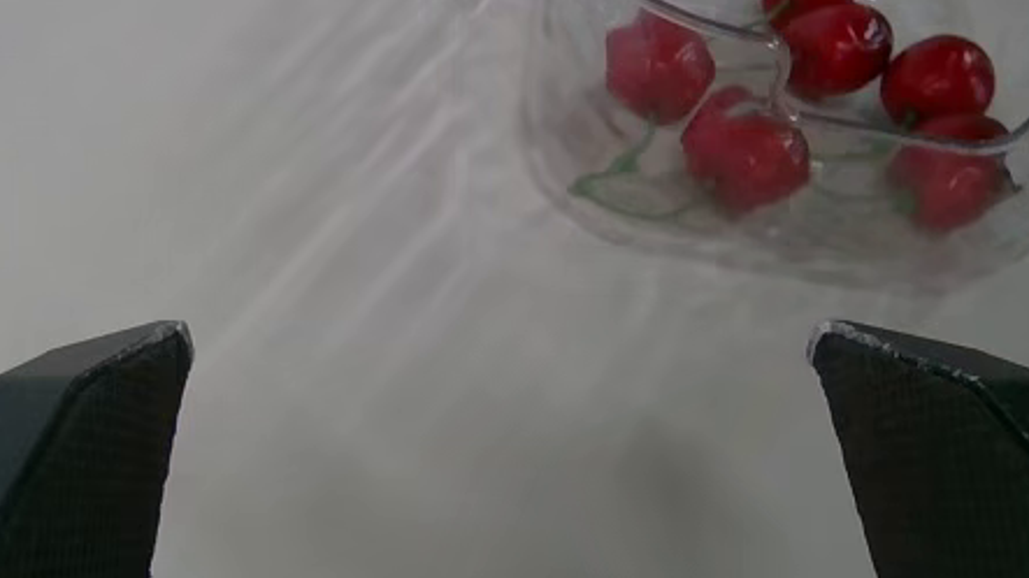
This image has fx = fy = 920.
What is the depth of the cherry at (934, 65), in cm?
27.9
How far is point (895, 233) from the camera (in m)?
0.251
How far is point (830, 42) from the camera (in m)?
0.274
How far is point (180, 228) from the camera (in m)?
0.225
